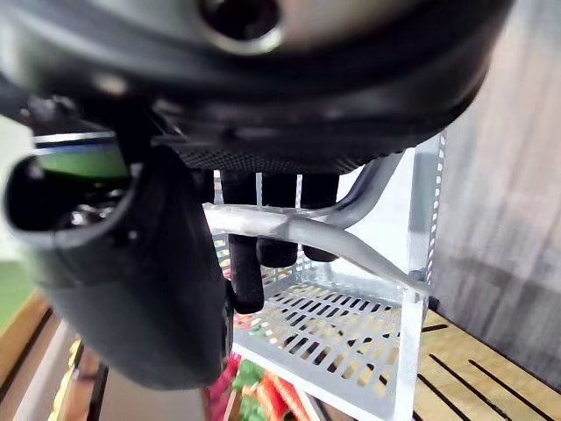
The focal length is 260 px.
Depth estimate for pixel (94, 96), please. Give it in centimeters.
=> 4.1
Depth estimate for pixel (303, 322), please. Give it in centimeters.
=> 28.7
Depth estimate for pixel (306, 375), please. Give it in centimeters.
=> 27.3
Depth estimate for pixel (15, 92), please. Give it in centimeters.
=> 4.0
